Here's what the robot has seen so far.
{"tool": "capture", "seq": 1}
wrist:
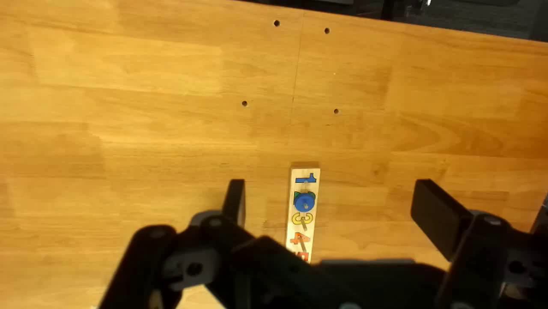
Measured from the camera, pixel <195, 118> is 20.4 inches away.
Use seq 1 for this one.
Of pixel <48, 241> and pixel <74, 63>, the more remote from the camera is pixel <48, 241>.
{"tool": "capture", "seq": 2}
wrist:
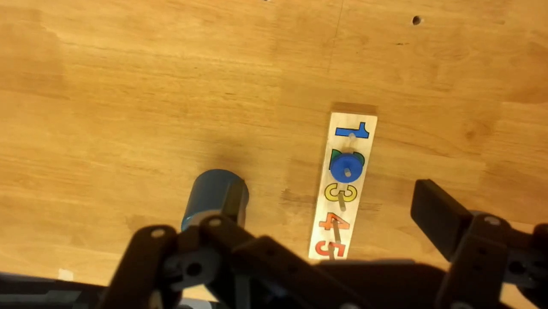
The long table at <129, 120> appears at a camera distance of 15.4 inches.
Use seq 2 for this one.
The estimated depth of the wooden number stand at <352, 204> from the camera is 16.3 inches.
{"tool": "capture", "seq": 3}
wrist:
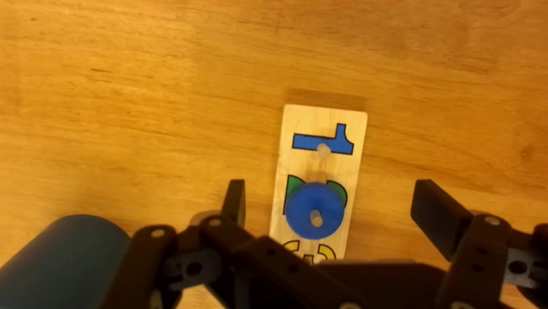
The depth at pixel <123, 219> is 8.9 inches.
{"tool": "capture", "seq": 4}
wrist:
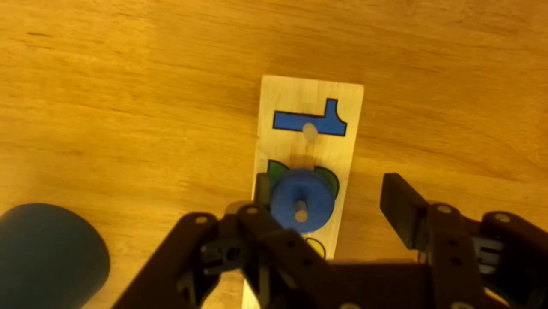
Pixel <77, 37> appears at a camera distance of 6.7 inches.
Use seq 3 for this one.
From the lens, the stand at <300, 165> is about 8.3 inches away.
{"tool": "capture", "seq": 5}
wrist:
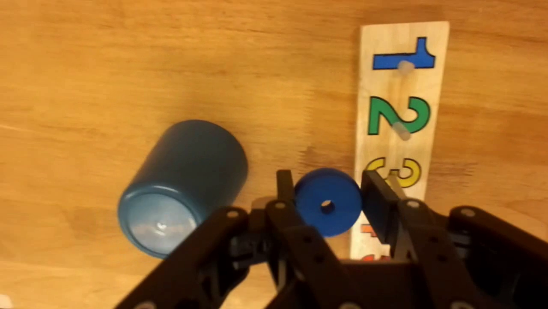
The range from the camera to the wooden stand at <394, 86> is 8.7 inches.
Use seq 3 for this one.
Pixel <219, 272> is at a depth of 4.5 inches.
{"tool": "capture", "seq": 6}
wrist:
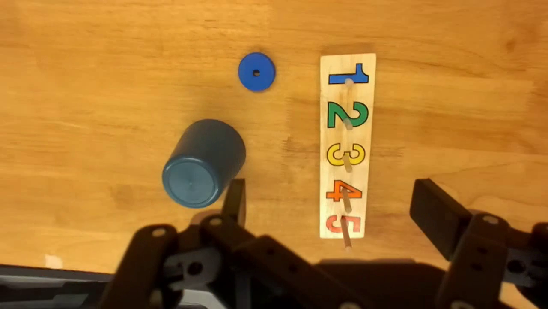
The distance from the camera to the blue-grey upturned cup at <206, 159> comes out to 11.1 inches.
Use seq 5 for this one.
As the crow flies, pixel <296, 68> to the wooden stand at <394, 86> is 2.7 inches.
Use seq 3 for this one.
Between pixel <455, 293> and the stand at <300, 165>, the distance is 5.6 inches.
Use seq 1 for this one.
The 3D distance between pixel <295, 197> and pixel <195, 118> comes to 9.0 inches.
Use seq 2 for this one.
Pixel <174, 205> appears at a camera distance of 17.2 inches.
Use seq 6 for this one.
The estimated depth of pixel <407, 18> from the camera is 11.7 inches.
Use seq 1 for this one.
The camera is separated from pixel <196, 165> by 21.5 inches.
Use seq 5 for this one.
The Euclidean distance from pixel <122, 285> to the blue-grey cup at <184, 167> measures 8.4 inches.
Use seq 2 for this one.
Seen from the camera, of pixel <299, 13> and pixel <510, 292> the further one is pixel <510, 292>.
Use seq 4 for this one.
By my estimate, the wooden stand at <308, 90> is 6.7 inches from the camera.
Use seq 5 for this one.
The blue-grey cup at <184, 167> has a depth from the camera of 7.5 inches.
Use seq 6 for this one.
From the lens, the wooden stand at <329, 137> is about 13.6 inches away.
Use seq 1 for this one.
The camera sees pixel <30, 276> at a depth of 22.8 inches.
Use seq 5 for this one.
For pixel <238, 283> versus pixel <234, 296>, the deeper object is pixel <234, 296>.
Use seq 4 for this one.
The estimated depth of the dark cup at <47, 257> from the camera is 6.8 inches.
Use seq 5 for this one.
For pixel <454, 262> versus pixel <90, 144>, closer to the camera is pixel <454, 262>.
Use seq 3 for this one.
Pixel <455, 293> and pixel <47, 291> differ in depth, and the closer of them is pixel <455, 293>.
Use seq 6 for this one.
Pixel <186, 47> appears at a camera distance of 12.7 inches.
